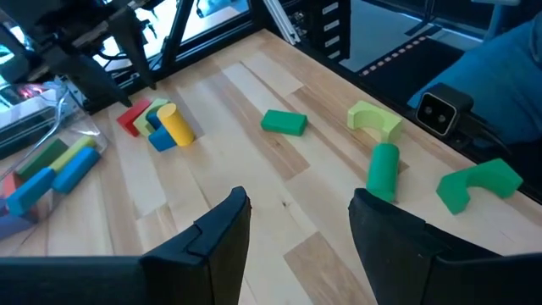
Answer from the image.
### When laying out callouts, which side of the yellow cylinder at <170, 117>, left or right, is nearer the gripper?
Right.

### Project the centers of the blue bar block at <85, 159> and the yellow cylinder at <170, 117> onto the image's horizontal axis. Which end of the resulting interval, left or right, comes from the blue bar block at <85, 159>?
Left.

### Where should a highlight box go to cover the blue bar block at <85, 159>, right or left?
Left.

